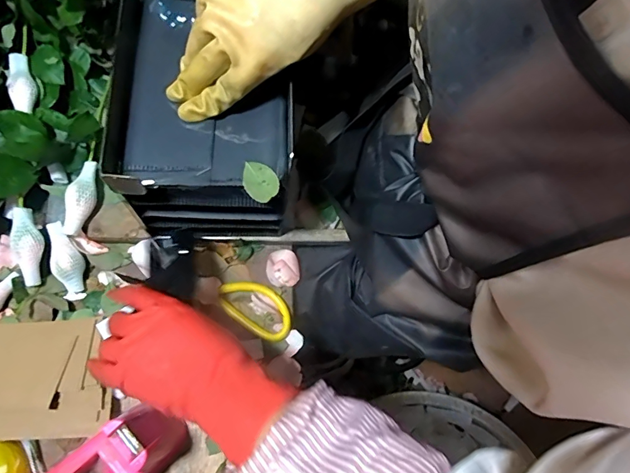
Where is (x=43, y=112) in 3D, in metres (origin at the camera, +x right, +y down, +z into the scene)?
(-0.302, -0.138, 0.470)

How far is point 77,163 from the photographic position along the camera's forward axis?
47.7 cm

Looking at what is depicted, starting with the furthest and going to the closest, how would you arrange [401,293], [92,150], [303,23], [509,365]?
[92,150]
[401,293]
[303,23]
[509,365]

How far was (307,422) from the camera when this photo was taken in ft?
0.845

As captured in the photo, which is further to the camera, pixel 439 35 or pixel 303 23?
pixel 303 23

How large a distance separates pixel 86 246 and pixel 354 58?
0.440 meters

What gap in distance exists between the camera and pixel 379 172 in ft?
1.397

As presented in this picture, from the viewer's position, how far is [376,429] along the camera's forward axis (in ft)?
0.845

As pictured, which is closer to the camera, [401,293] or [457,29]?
[457,29]

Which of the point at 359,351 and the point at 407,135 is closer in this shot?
the point at 407,135

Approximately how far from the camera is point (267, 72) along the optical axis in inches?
13.93

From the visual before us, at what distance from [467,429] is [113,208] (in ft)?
2.630

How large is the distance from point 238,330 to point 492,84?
0.372 m

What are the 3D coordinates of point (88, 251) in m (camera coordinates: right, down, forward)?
(-0.260, 0.017, 0.480)

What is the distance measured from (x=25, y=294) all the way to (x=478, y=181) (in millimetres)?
468

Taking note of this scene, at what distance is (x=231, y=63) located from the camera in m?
0.351

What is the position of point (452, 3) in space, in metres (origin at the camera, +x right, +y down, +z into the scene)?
(0.062, -0.105, 0.203)

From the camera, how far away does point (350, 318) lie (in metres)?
0.495

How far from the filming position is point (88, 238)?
0.479 meters

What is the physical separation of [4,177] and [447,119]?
45.1 cm

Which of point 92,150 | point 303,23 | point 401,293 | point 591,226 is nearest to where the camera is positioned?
point 591,226

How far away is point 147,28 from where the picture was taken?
42.6 cm
